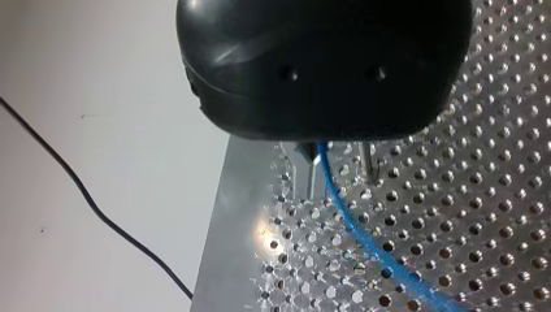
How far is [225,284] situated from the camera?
327 mm

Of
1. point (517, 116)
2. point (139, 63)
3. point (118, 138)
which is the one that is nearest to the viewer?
point (517, 116)

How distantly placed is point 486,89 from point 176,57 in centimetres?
31.4

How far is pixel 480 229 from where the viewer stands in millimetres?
293

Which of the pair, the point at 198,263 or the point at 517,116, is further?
the point at 198,263

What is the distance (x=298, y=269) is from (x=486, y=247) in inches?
5.53

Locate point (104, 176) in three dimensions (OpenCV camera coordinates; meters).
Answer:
(-0.183, 0.008, 0.413)

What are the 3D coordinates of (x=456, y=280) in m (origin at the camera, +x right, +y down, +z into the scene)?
(0.127, 0.080, 0.285)

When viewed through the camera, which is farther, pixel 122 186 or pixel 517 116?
pixel 122 186

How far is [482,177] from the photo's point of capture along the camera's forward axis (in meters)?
0.305

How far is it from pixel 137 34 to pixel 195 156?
187 mm

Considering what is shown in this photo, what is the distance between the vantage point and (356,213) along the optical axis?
12.58 inches

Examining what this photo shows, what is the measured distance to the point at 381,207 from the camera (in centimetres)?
31.8

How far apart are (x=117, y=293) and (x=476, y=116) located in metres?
0.351

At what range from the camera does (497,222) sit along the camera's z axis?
29.2cm

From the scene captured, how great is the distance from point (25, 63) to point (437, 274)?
1.762 feet

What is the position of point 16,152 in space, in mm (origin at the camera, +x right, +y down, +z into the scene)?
(-306, -18, 459)

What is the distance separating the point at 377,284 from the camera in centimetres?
29.8

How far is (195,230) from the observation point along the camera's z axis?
365 mm

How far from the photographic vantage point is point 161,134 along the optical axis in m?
0.409

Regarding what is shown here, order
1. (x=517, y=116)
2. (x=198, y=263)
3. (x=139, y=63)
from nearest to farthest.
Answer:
(x=517, y=116) → (x=198, y=263) → (x=139, y=63)

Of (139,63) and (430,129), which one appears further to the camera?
(139,63)

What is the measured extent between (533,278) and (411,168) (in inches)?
4.46
